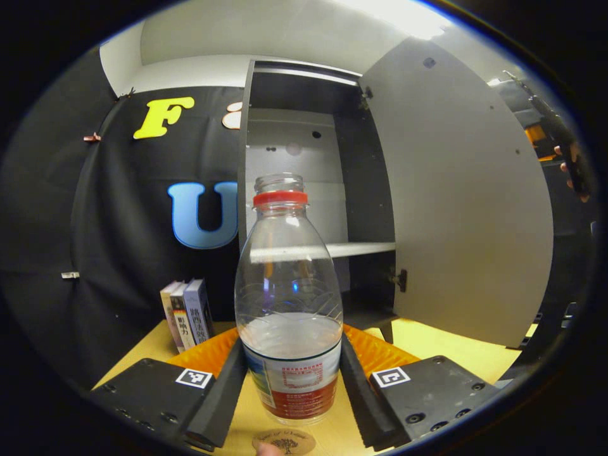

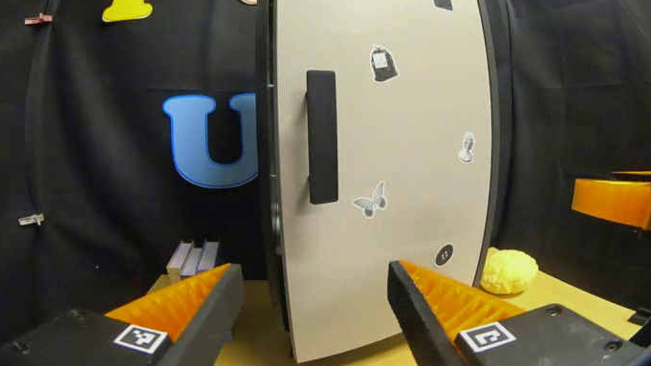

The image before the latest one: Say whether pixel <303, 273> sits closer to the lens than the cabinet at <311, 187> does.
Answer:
Yes.
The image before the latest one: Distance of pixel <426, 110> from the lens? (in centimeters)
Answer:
30.6 cm.
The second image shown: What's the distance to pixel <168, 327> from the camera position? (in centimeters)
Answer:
9.5 cm.
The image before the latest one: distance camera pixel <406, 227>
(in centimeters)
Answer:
42.7 cm.
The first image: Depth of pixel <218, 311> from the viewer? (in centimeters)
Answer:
72.9 cm.
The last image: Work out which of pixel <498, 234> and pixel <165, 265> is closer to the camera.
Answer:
Pixel <165, 265>.
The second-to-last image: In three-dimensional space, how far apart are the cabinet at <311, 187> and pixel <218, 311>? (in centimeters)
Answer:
67.9 cm.
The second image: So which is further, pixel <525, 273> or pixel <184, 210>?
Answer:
Pixel <184, 210>.
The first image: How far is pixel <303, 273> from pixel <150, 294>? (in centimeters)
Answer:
87.5 cm.
